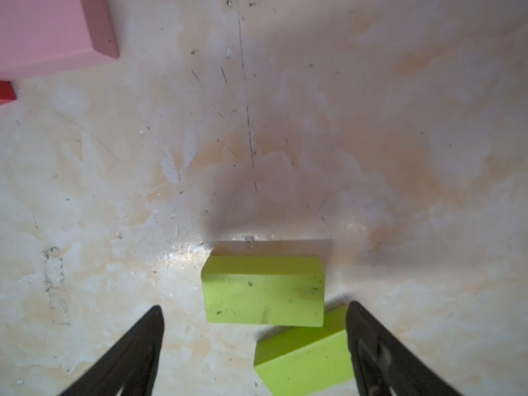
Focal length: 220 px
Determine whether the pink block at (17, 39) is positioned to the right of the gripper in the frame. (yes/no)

no

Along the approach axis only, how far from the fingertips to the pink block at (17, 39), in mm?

46 mm

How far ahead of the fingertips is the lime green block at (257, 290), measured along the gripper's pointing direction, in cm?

1.8 cm

